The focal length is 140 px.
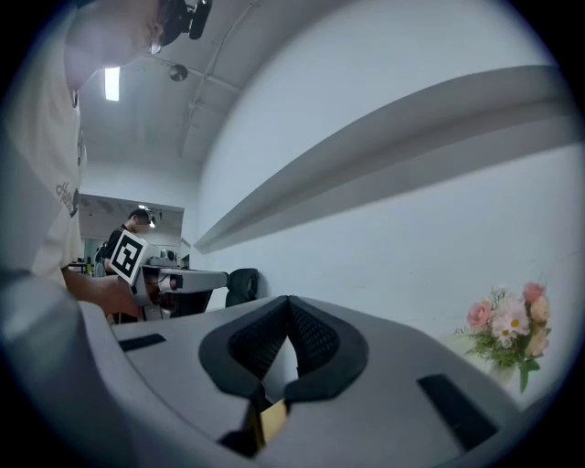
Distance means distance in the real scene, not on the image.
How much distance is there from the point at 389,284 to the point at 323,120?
0.508m

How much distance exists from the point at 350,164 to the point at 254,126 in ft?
2.022

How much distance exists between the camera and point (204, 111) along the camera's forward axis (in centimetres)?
131.0

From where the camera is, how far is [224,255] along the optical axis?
1274 millimetres

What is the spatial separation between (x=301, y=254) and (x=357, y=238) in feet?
0.810

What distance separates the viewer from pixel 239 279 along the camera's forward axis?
759 millimetres

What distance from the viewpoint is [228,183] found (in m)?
0.864

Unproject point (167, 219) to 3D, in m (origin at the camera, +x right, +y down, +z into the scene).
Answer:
(-5.321, -0.431, 4.770)

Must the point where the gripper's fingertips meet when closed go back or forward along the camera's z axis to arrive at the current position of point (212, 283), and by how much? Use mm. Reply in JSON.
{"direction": "forward", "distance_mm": 77}

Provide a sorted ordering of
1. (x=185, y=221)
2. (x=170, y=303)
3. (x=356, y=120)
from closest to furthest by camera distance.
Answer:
(x=170, y=303)
(x=356, y=120)
(x=185, y=221)

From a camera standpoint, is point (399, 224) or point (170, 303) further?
point (399, 224)

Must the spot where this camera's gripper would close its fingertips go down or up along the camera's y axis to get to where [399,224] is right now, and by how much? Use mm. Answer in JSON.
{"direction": "up", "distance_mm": 68}

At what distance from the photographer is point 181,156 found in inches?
78.47

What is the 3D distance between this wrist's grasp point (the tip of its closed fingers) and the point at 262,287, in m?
0.727

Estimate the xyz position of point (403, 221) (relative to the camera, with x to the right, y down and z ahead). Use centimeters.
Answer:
(30.6, -2.2, 31.8)

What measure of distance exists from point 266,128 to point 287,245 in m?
0.573

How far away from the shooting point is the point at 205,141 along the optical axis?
179.0cm

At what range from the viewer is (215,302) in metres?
1.454

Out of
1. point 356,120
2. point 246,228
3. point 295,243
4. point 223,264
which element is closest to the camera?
point 356,120

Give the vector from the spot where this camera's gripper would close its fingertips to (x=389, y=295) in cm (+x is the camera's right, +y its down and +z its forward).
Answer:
(28.5, 13.4, 21.6)

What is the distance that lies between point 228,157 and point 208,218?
0.601 meters

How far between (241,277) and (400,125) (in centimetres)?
94.4

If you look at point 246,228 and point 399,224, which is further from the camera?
point 246,228

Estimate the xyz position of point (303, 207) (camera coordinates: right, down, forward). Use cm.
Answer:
(4.9, -9.4, 58.8)

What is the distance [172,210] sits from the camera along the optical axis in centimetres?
210.3

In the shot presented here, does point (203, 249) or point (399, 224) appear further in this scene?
point (203, 249)

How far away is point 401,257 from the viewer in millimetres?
314
